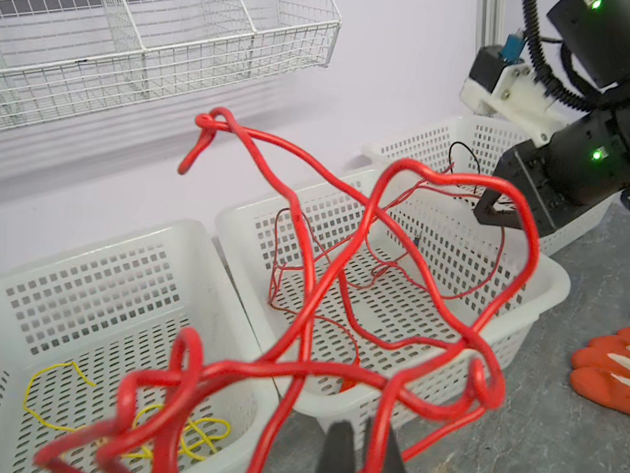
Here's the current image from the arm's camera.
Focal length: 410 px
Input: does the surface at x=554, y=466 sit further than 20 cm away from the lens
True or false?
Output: True
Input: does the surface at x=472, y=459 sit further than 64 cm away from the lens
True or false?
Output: False
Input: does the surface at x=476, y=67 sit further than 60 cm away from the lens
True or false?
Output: False
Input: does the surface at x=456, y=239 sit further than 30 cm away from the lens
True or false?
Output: True
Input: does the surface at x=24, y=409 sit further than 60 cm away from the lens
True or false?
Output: False
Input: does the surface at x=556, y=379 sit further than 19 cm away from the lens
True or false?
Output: True
